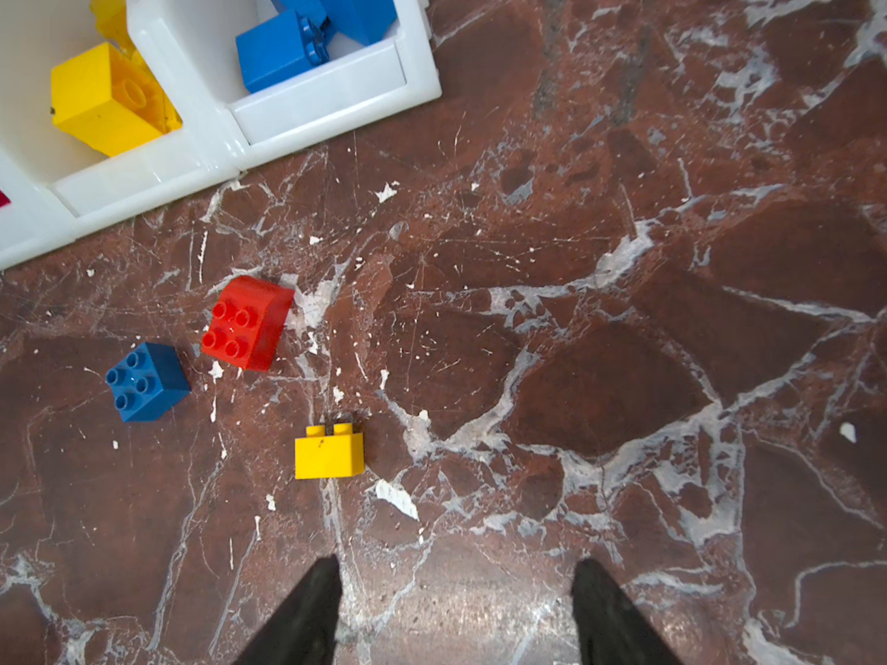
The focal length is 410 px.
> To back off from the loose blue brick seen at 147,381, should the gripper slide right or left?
Right
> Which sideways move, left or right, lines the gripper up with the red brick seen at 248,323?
Left
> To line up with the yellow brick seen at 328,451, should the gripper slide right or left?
Left
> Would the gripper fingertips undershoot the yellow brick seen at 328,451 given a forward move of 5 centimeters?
Yes
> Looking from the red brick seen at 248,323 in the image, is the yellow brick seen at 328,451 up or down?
Down
